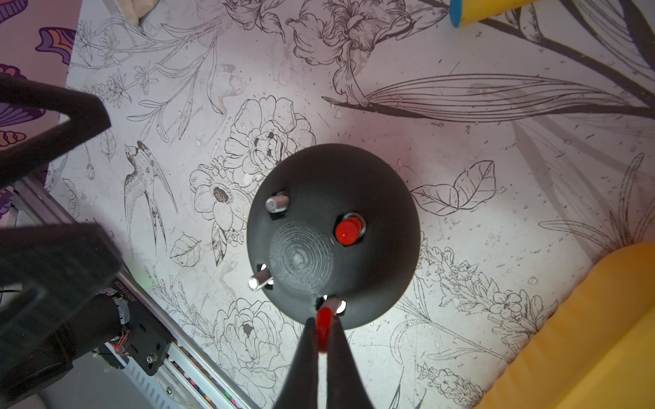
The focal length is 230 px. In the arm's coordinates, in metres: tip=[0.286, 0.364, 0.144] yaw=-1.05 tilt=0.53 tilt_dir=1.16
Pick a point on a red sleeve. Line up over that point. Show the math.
Red sleeve: at (323, 327)
Spot straight below the gripper: (334, 312)
Offset right in the picture ≈ 0.001 m
Offset up in the picture ≈ 0.003 m
Picture right, in the arm's axes = (cos(yaw), sin(yaw)) = (cos(-1.05), sin(-1.05)) = (0.498, -0.867)
Picture up, in the arm's axes = (-sin(yaw), cos(yaw)) = (0.867, 0.498)
Move = offset right · picture right + offset up · picture up = 0.001 · (0.498, -0.867) + 0.003 · (0.867, 0.498) = (0.003, 0.001) m
Target = tip + move = (0.286, 0.364) + (0.003, 0.001) = (0.289, 0.365) m
Distance to move = √(0.003² + 0.001²) = 0.003 m
Lined up to begin with (within 0.02 m)? 0.003 < 0.02, so yes
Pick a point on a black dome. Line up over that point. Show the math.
Black dome: at (372, 177)
Spot straight below the gripper: (334, 312)
Offset right in the picture ≈ 0.014 m
Offset up in the picture ≈ 0.061 m
Picture right, in the arm's axes = (cos(yaw), sin(yaw)) = (cos(-1.05), sin(-1.05)) = (0.498, -0.867)
Picture up, in the arm's axes = (-sin(yaw), cos(yaw)) = (0.867, 0.498)
Move = offset right · picture right + offset up · picture up = 0.014 · (0.498, -0.867) + 0.061 · (0.867, 0.498) = (0.060, 0.018) m
Target = tip + move = (0.286, 0.364) + (0.060, 0.018) = (0.346, 0.382) m
Distance to move = √(0.060² + 0.018²) = 0.063 m
Lined up to begin with (within 0.02 m)? 0.063 ≥ 0.02, so no
